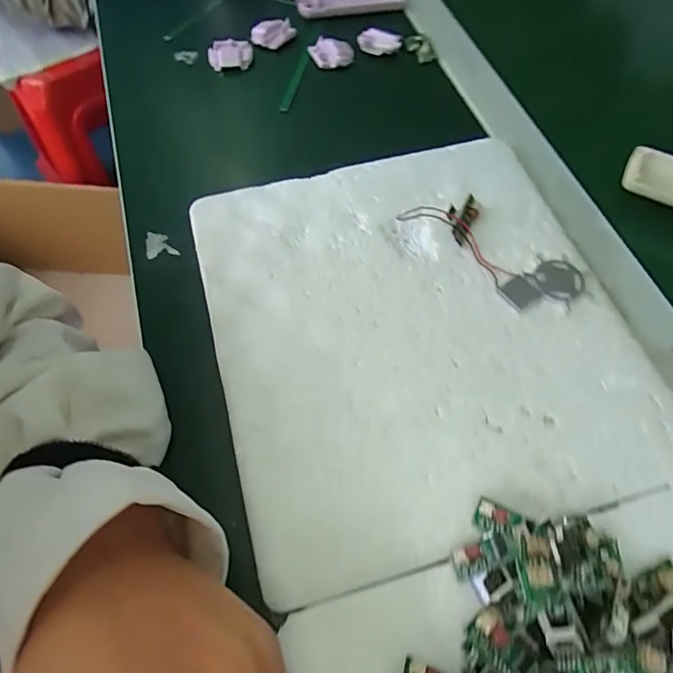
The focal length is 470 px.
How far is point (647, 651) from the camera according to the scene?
191mm

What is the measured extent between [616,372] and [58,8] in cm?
97.3

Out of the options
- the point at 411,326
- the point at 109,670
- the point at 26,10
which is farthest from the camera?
the point at 26,10

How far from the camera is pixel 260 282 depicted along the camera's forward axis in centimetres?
31.0

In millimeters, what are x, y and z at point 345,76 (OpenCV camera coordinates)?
(8, -241, 437)

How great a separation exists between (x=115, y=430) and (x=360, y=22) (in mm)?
432

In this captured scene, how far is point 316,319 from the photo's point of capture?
0.296 meters

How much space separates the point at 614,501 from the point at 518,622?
0.285ft

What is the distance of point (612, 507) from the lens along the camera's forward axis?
0.247 meters

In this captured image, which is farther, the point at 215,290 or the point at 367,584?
the point at 215,290

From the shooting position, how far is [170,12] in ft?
1.560

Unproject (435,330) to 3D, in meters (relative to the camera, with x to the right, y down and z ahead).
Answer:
(0.061, -0.003, 0.291)

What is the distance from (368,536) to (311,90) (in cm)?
38.8

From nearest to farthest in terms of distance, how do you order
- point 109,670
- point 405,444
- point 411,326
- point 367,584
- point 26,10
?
point 109,670, point 367,584, point 405,444, point 411,326, point 26,10

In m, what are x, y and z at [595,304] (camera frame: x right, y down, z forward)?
(0.165, -0.021, 0.299)

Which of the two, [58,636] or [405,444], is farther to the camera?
[405,444]

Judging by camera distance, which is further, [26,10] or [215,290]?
[26,10]

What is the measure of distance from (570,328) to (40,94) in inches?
38.09

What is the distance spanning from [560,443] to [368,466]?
0.351ft

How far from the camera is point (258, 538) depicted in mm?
240

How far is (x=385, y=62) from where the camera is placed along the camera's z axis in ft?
1.431

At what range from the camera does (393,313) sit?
0.297 m

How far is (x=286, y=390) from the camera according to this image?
0.895ft
